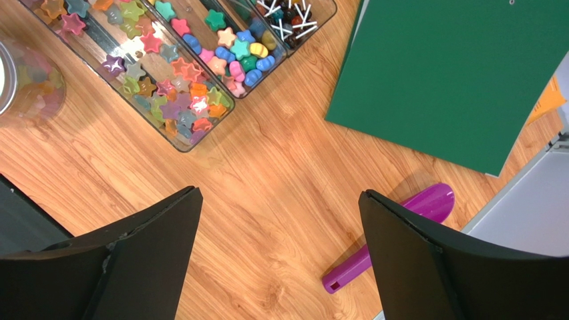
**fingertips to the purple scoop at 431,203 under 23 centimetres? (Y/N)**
N.

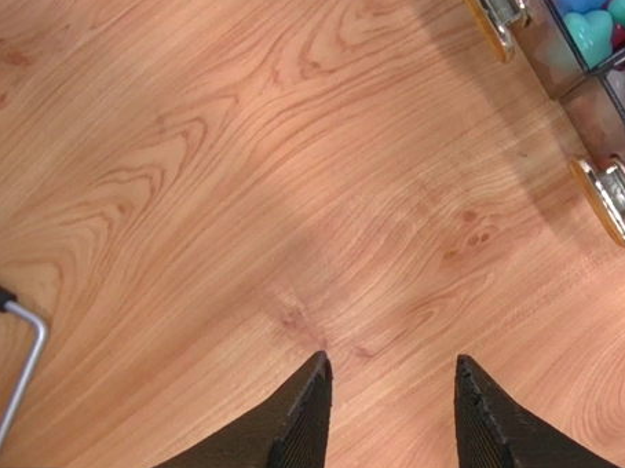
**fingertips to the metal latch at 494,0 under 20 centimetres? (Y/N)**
Y.

